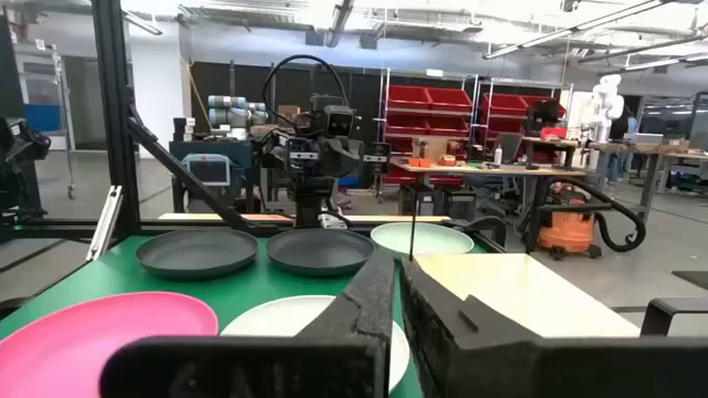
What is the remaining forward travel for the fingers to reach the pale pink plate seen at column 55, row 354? 0.168 meters
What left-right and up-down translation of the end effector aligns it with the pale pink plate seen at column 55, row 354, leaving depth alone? 0.298 meters to the left, 0.201 meters down
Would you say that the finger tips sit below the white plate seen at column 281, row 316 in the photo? no
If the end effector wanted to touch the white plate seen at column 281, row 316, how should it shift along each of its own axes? 0.098 meters to the left, 0.218 meters down, 0.246 meters forward
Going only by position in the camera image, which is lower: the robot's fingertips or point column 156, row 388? point column 156, row 388
